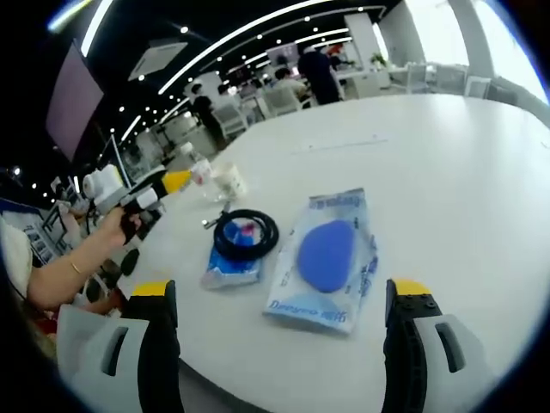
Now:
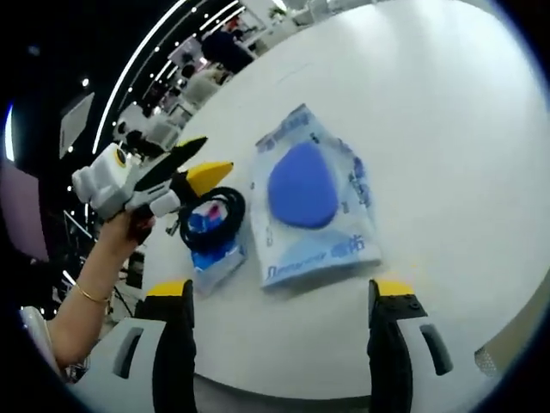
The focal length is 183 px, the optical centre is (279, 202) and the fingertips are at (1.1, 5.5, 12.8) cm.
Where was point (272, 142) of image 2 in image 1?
[323, 204]
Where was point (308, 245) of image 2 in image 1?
[309, 300]
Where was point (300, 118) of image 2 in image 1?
[354, 199]
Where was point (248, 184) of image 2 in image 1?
[289, 229]
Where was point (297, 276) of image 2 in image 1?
[292, 317]
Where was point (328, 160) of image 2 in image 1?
[356, 247]
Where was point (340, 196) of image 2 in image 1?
[349, 279]
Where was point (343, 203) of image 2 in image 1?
[348, 286]
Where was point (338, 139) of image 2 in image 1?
[371, 236]
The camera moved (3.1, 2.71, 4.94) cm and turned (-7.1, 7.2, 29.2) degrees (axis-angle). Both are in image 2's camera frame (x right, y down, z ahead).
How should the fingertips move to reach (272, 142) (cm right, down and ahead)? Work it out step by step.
Same point in image 1: (323, 204)
Lens distortion: too large to triangulate
Depth by eye ~ 25.5 cm
Right of the camera ~ -1.0 cm
Down from the camera ~ -8.7 cm
Offset = (right, down, depth) - fingertips = (-1.0, -8.7, 25.5) - (1.1, 5.5, 12.8) = (-2.1, -14.2, 12.7) cm
Between the fingers? no
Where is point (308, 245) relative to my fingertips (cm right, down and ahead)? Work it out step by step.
Same point in image 1: (309, 300)
Lens distortion: too large to triangulate
Depth by eye ~ 15.9 cm
Right of the camera ~ 2.6 cm
Down from the camera ~ 3.9 cm
Offset = (right, down, depth) - fingertips = (2.6, 3.9, 15.9) - (1.1, 5.5, 12.8) = (1.5, -1.6, 3.1) cm
Between the fingers? no
